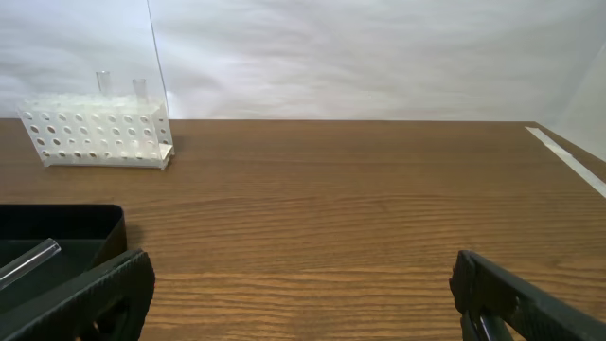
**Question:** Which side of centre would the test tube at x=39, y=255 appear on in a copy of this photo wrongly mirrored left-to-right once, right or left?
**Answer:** Right

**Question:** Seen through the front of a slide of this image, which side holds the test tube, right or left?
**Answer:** Left

